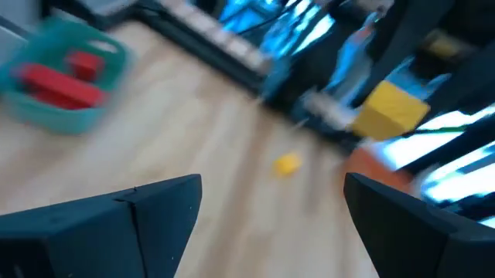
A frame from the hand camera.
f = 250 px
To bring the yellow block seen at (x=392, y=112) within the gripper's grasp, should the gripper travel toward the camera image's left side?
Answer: No
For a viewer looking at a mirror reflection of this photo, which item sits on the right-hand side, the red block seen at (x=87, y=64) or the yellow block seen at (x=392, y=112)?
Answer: The red block
